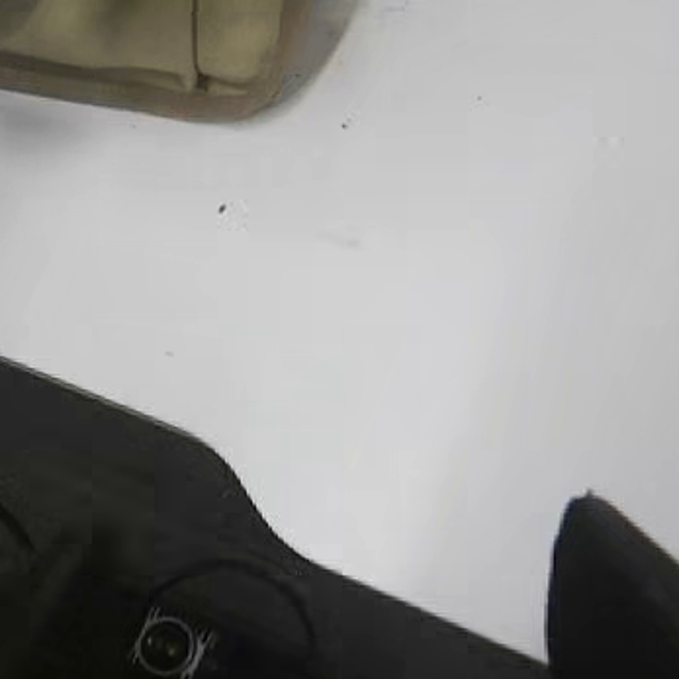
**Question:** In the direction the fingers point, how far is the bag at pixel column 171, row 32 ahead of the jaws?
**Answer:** About 10.6 inches along the axis.

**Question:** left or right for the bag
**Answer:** I'd say left.

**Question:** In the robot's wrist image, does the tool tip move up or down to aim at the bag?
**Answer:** That's a move up.

